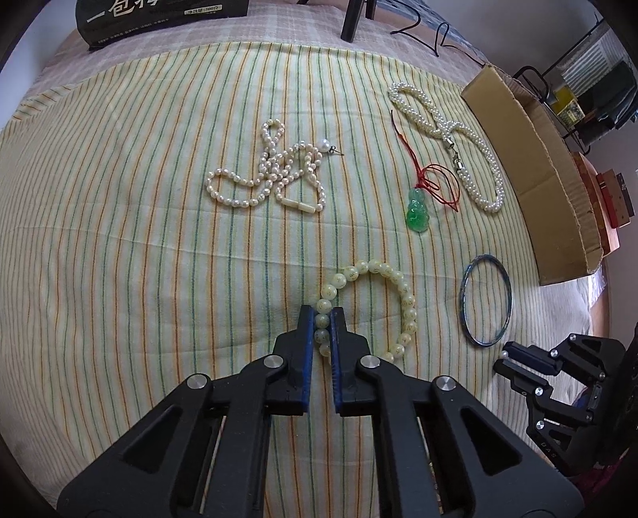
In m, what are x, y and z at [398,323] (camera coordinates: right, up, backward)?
(0.044, -0.040, -0.129)

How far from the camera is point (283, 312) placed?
0.115 meters

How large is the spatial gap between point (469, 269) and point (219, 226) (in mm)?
161

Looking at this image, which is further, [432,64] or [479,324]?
[432,64]

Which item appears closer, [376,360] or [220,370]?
[376,360]

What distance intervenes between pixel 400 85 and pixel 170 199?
0.214 meters

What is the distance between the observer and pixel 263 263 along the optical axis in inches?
4.67

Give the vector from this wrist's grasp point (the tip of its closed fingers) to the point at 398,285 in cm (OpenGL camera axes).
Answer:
(4.4, 1.5, -0.3)

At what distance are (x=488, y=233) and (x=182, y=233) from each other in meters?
0.214

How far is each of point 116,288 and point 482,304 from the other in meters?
0.232

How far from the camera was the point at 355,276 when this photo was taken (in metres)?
0.128

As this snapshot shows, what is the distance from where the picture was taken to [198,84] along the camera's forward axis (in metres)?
0.136

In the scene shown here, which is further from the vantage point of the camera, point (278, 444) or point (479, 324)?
point (479, 324)

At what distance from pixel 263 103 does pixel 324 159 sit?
6.2 cm

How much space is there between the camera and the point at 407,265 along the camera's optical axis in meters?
0.138

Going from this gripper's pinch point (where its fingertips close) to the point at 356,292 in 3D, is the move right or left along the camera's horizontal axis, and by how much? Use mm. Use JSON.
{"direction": "right", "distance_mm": 20}

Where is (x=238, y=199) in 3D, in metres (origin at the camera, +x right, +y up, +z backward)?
(-0.043, 0.027, -0.123)

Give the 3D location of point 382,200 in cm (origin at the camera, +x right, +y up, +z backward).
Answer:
(3.9, 3.1, -14.6)

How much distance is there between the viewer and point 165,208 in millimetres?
111

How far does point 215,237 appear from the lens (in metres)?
0.115

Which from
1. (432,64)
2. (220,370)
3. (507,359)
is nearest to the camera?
(220,370)

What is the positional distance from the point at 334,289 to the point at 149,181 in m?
0.120

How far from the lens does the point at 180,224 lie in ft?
0.367

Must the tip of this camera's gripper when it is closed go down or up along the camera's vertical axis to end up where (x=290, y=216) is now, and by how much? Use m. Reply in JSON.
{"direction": "up", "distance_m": 0.053}

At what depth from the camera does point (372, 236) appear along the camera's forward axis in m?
0.137

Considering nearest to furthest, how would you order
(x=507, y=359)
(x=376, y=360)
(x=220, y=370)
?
(x=376, y=360) → (x=220, y=370) → (x=507, y=359)

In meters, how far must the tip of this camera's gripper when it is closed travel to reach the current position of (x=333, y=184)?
0.075
